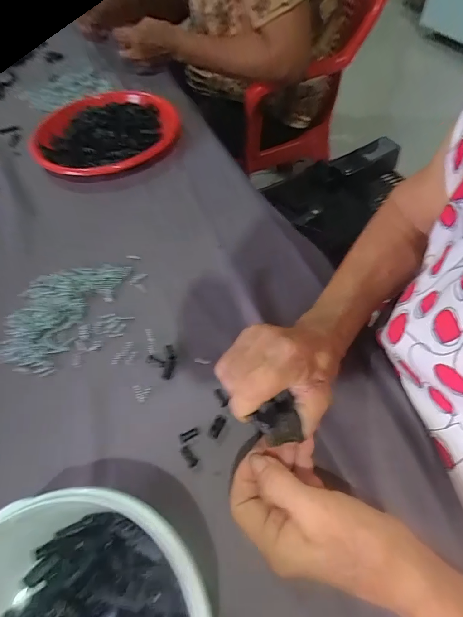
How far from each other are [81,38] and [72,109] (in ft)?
0.65

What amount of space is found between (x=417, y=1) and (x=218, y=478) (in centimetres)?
237.5

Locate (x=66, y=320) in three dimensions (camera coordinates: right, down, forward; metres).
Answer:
(-0.174, 0.012, 0.356)

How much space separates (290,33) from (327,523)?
0.72 m

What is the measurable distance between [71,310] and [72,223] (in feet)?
0.58

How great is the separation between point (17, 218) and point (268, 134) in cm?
55.0

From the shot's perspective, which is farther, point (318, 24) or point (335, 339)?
point (318, 24)

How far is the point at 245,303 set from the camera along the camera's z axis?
0.37 metres

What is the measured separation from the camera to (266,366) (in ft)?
0.78

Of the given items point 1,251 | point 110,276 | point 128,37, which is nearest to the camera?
point 110,276

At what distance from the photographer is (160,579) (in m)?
0.19

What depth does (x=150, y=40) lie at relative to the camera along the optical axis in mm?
557

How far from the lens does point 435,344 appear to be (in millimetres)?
223

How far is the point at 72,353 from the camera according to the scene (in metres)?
0.34

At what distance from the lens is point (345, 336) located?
295mm

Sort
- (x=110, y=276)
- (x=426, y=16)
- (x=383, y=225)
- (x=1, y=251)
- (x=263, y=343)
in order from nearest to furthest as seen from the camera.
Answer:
1. (x=263, y=343)
2. (x=383, y=225)
3. (x=110, y=276)
4. (x=1, y=251)
5. (x=426, y=16)

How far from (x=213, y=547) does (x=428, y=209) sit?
0.34 m

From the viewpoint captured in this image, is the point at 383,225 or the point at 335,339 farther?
the point at 383,225

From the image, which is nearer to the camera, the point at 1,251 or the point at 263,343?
the point at 263,343

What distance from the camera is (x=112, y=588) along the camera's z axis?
0.19 metres

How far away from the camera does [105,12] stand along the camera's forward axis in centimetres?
61.9

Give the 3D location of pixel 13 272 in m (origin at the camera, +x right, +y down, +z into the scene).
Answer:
(-0.341, -0.057, 0.526)

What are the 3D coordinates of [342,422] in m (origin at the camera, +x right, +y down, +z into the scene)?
(0.097, 0.100, 0.294)
